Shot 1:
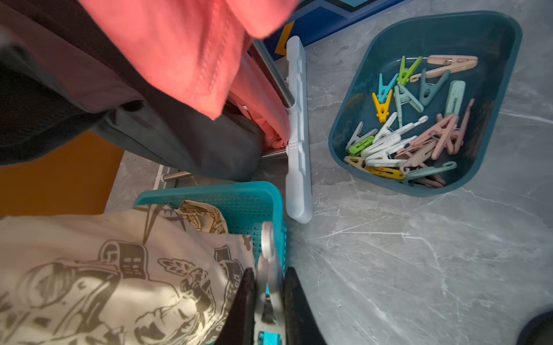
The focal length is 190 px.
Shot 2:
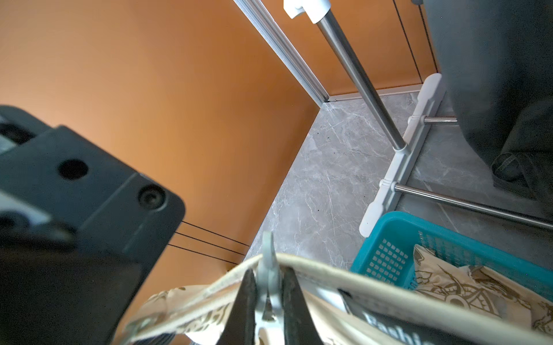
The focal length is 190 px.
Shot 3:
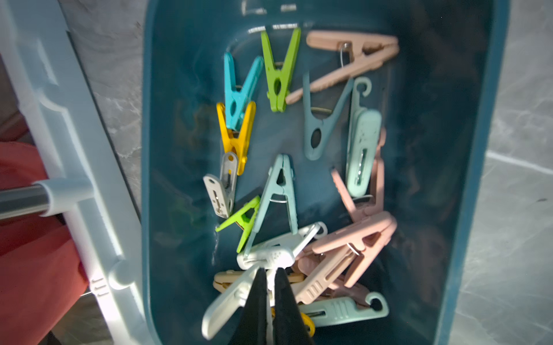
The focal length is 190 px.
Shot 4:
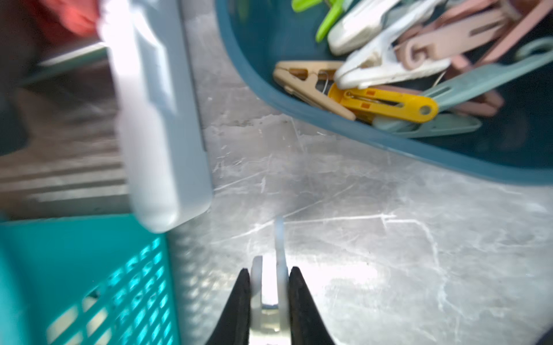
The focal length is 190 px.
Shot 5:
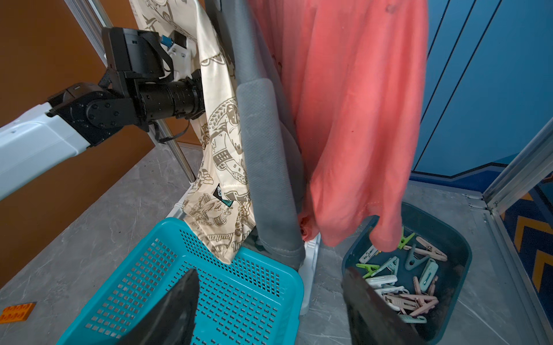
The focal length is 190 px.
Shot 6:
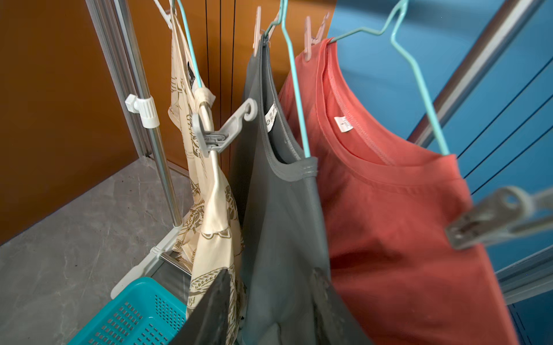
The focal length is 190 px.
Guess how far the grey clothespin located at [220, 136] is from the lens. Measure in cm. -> 15.1 centimeters.
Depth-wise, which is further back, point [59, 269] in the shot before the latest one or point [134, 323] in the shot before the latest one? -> Point [59, 269] in the shot before the latest one.
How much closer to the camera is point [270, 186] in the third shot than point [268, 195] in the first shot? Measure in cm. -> 12.4 centimeters.
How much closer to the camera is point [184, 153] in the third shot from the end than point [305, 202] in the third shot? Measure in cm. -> 3.1 centimeters.
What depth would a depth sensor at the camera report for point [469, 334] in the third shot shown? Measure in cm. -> 14.6 centimeters.
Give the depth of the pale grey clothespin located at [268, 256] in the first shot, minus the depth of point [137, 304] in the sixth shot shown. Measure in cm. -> -32.6 centimeters.
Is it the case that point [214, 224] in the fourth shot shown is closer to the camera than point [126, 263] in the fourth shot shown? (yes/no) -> No.
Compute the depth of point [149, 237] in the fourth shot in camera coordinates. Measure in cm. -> 13.7 centimeters.
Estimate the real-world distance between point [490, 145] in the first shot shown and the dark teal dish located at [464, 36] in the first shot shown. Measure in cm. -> 14.8 centimeters.
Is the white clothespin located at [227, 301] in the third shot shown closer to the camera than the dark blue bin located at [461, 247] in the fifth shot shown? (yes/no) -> Yes.
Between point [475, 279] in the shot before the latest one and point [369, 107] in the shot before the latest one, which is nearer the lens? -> Point [369, 107] in the shot before the latest one.
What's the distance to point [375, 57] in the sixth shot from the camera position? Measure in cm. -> 36.2 centimeters.
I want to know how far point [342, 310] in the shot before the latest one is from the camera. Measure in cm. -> 38.2 centimeters.
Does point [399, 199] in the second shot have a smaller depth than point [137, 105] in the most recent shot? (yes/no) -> No.
